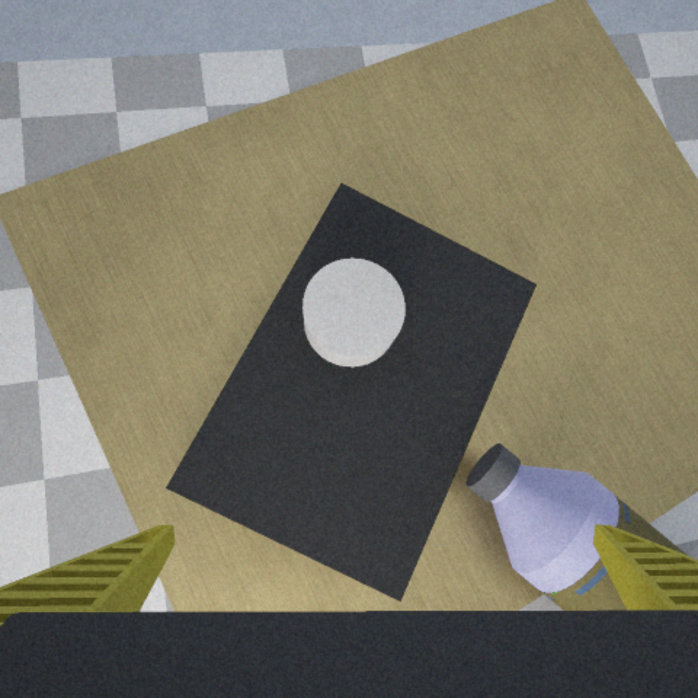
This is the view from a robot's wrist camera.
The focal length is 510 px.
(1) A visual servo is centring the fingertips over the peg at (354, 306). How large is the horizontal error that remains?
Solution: 97 mm
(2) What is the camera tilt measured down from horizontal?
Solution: 78 deg
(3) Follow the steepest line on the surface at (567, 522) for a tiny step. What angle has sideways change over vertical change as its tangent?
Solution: 57 deg
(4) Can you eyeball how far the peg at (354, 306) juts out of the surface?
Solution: 31 mm
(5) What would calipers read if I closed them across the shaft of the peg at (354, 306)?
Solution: 55 mm
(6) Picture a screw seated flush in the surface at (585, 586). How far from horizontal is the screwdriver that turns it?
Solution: 53 deg
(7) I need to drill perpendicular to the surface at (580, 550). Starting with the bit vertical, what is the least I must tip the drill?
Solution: 14 deg
